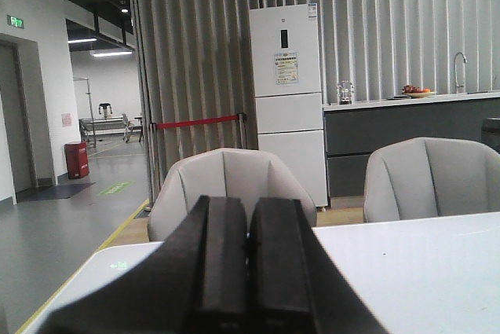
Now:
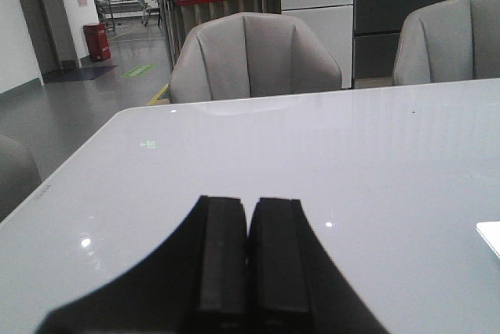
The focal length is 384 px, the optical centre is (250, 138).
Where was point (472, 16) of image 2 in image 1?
[428, 155]
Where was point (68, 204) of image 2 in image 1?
out of view
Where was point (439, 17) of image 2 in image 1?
[399, 156]
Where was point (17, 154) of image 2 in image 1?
out of view
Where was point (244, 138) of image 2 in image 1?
hidden
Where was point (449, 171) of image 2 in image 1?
[422, 326]
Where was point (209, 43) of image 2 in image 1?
[190, 177]
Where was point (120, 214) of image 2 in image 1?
out of view
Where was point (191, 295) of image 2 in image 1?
on the gripper
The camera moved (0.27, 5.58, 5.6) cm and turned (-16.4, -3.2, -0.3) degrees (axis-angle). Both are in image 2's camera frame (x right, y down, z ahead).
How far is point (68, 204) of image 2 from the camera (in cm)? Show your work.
In image 1: out of view, so can't triangulate
Depth ≈ 52.5 cm
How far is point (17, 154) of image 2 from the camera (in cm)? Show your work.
In image 1: out of view, so can't triangulate
Depth ≈ 72.7 cm
